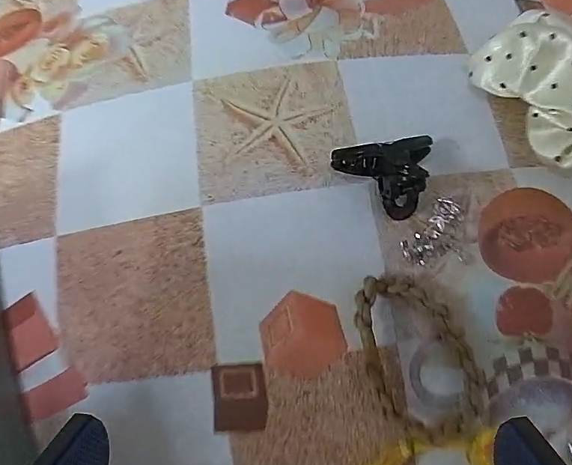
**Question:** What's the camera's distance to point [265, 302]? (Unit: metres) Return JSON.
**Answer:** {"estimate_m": 0.170}

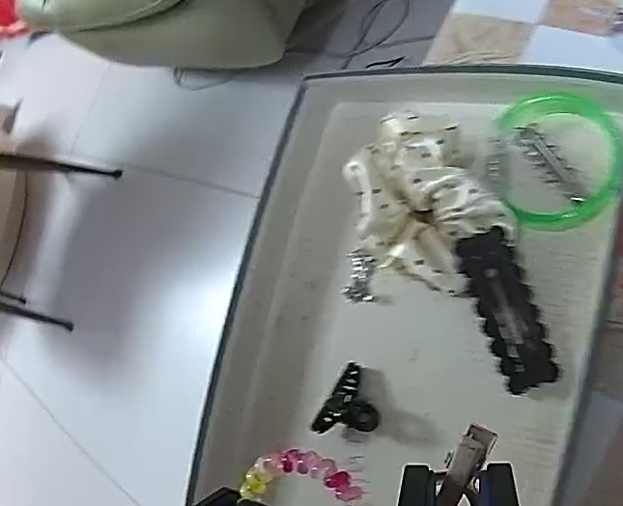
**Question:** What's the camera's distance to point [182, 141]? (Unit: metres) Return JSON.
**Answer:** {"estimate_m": 1.502}

